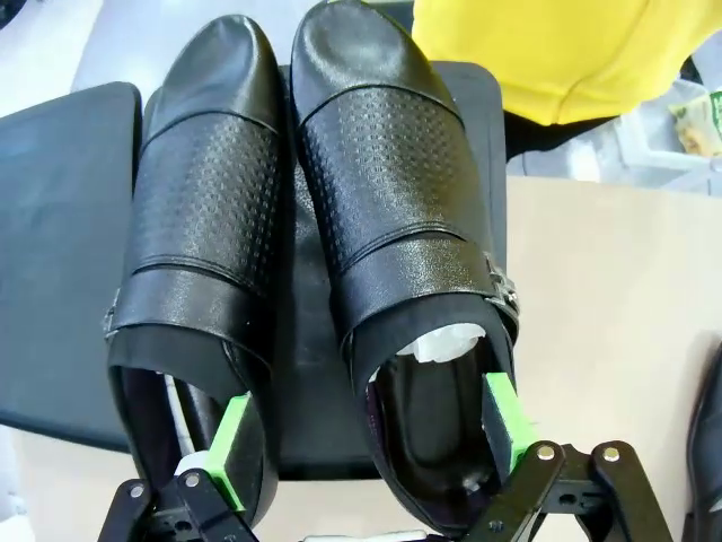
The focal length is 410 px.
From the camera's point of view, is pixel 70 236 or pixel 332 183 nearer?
pixel 332 183

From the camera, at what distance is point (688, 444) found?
30.2 cm

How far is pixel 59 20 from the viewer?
131.5 cm

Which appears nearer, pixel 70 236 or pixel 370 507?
pixel 70 236

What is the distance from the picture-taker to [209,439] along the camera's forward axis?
0.20 m

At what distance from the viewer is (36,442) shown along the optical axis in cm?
29.9

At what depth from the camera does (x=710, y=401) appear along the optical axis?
289 millimetres

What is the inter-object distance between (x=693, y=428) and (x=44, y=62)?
238.0cm

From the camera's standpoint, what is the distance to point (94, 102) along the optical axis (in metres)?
0.20

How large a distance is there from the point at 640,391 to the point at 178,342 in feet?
1.23

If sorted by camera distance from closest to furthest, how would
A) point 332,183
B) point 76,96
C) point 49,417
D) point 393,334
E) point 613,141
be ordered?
point 393,334 < point 332,183 < point 76,96 < point 49,417 < point 613,141

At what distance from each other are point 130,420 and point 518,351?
0.916 feet

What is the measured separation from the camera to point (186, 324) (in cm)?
13.3

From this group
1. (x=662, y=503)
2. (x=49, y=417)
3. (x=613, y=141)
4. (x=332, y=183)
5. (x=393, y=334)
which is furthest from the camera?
(x=613, y=141)

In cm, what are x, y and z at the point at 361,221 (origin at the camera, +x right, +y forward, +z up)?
(-0.1, 15.0, 2.0)

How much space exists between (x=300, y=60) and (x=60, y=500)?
0.45m

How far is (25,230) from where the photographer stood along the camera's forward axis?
220mm

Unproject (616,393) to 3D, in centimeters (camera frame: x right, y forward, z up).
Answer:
(22.6, 31.1, -10.4)

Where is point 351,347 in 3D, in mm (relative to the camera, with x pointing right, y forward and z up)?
(-5, 147, -25)

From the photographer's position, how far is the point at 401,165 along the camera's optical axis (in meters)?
0.15

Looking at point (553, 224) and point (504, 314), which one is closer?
point (504, 314)

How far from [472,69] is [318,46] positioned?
0.09 metres

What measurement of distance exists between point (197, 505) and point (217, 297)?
0.256 feet
